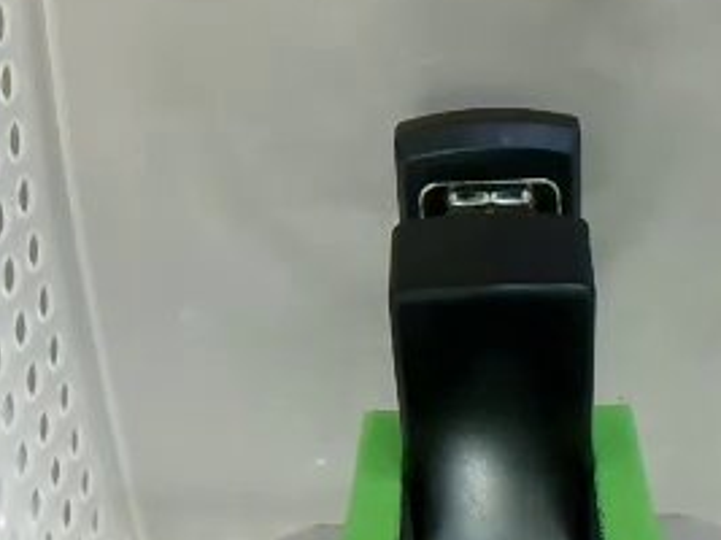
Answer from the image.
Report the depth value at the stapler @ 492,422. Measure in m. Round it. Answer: 0.13 m or so.
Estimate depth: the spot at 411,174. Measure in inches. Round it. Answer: The spot at 411,174 sits about 6 in away.
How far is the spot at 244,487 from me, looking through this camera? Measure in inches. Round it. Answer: Maybe 9 in.
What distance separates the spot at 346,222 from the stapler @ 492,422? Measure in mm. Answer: Roughly 83 mm in a straight line.
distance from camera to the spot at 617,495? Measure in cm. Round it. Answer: 12 cm, roughly.
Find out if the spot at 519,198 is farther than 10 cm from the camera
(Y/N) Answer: Y
